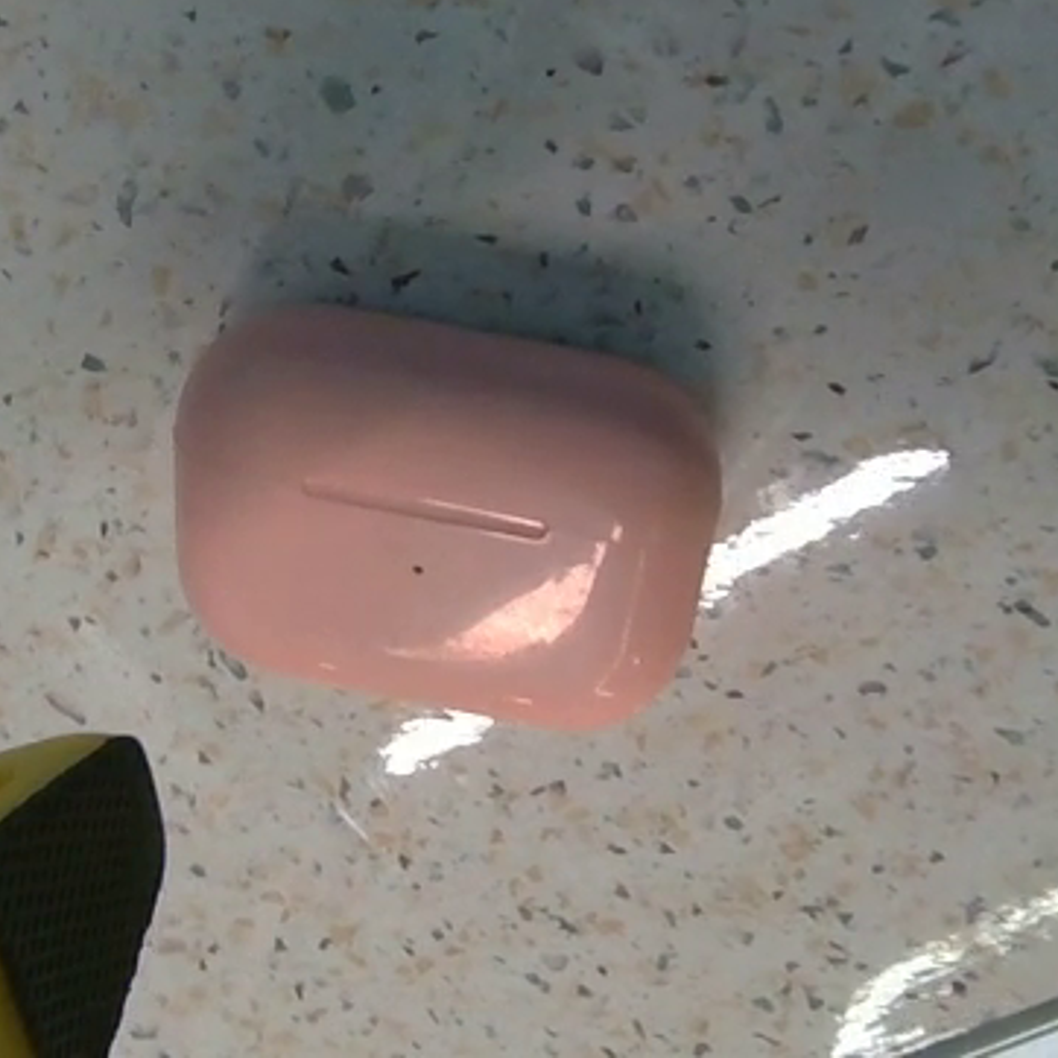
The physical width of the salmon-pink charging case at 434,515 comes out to 0.06 meters.
